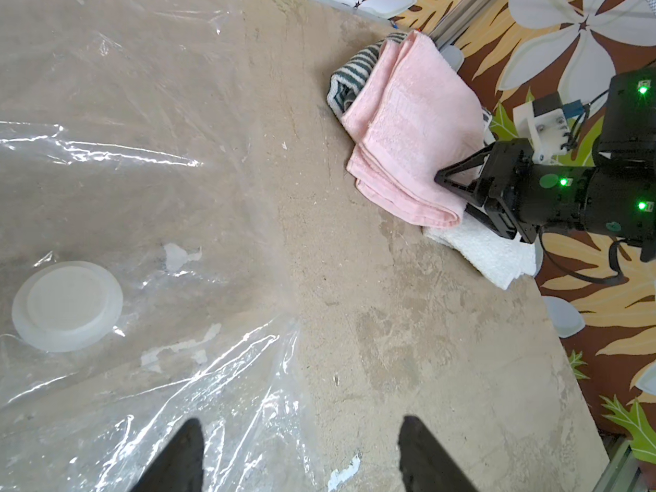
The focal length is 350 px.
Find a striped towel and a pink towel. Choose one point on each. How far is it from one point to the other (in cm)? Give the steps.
Striped towel: at (354, 71), depth: about 41.0 cm
Pink towel: at (413, 123), depth: about 40.9 cm
Gap in the image plane: about 8.9 cm
Depth gap = 41.0 - 40.9 = 0.1 cm
Total distance = sqrt(gap in the image plane^2 + depth gap^2) = sqrt(8.9^2 + 0.1^2) = 8.9 cm
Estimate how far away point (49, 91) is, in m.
0.265
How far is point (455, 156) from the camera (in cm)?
42.4
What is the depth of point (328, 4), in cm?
51.6
